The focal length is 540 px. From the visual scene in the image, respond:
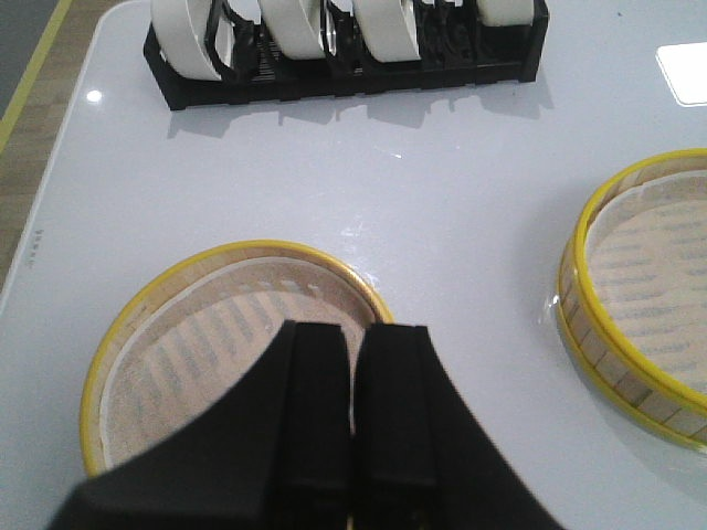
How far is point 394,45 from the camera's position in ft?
1.81

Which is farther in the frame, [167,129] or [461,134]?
[167,129]

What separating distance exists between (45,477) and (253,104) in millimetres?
400

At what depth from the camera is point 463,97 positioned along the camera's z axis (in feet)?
1.90

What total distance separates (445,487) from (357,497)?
0.042 feet

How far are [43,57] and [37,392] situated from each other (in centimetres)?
205.7

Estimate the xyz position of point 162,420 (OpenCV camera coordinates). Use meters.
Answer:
(-0.138, 0.130, 0.393)

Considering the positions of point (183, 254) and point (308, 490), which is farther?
point (183, 254)

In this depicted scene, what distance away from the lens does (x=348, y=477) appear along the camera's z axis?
7.3cm

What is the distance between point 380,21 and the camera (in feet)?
1.72

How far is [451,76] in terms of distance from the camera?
1.894ft

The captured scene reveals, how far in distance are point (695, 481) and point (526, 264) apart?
7.51 inches

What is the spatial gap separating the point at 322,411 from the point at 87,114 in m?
0.63

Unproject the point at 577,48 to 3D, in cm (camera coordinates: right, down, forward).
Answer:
(24.7, -21.4, 60.5)

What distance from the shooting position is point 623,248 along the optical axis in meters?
0.42

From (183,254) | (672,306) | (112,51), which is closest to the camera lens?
(672,306)

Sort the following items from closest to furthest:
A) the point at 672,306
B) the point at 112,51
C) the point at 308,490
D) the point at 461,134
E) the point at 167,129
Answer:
1. the point at 308,490
2. the point at 672,306
3. the point at 461,134
4. the point at 167,129
5. the point at 112,51

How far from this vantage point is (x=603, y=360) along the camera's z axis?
0.38m

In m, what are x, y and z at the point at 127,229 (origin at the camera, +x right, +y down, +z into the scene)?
(-0.218, -0.011, 0.522)

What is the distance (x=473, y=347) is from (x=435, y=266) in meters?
0.08

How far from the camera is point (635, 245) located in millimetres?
426

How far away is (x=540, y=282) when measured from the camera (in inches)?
17.81

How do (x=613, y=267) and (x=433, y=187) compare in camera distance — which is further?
(x=433, y=187)
